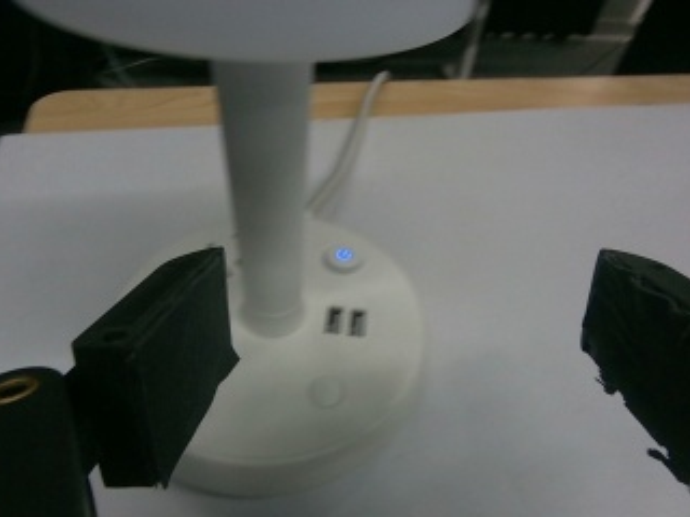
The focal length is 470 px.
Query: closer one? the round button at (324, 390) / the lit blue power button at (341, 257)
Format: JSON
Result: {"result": "round button"}
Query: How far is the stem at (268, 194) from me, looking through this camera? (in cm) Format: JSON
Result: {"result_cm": 12.7}
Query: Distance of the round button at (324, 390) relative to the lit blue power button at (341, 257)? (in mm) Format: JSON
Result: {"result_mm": 62}
